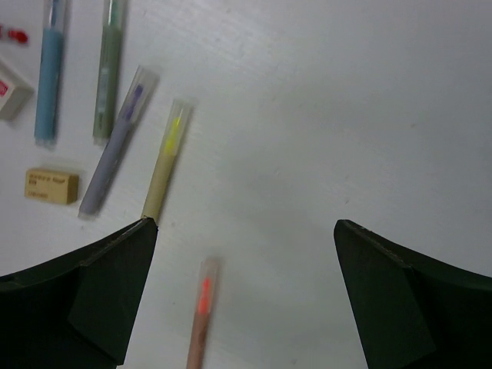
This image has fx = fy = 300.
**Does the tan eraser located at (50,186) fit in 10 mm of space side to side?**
No

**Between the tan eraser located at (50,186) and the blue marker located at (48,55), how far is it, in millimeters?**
91

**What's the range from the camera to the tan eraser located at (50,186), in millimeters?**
215

